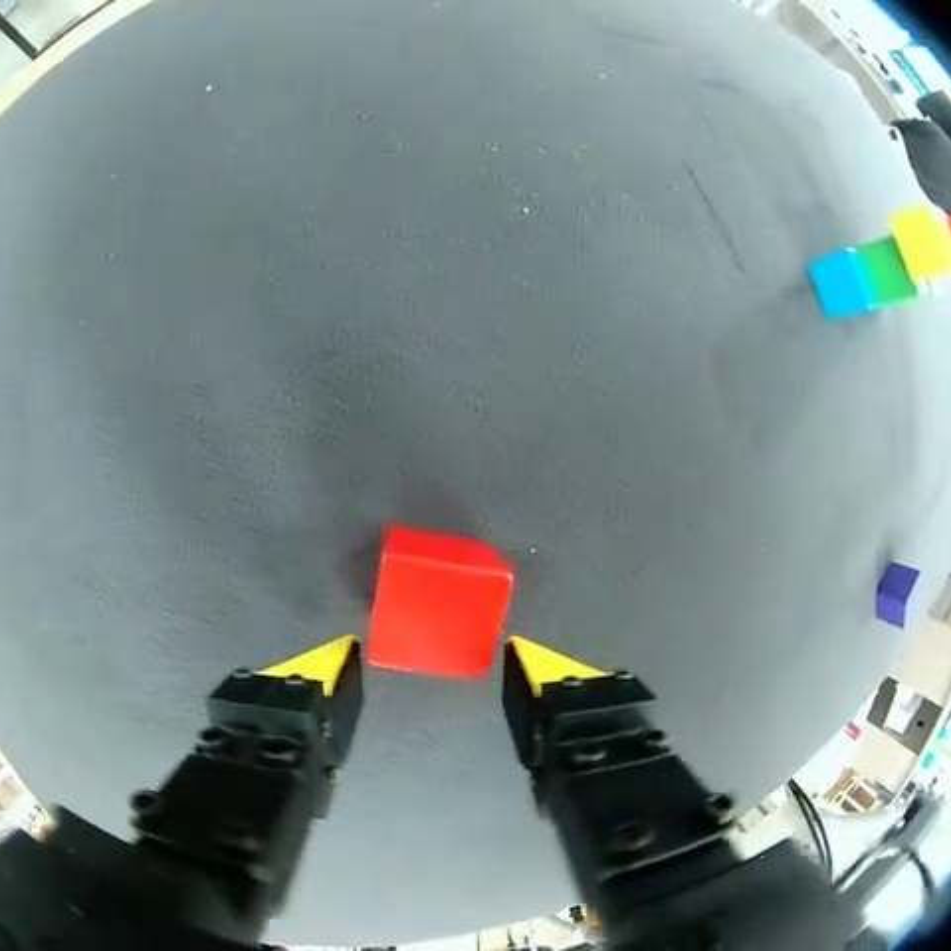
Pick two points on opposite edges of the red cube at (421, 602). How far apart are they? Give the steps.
Physical size: about 3.0 cm
Endpoints: (374, 594), (503, 616)
Apparent size = sqrt((503 - 374)^2 + (616 - 594)^2) = 131 px
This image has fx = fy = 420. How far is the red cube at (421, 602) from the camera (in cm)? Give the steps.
Distance = focal length * physical size / apparent size = 420 * 3.0 / 131 = 9.6 cm
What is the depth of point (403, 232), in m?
0.107
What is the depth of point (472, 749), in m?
0.126
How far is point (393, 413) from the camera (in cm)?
11.2
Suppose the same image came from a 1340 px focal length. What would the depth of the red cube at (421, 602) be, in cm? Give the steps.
Distance = focal length * physical size / apparent size = 1340 * 3.0 / 131 = 30.7 cm
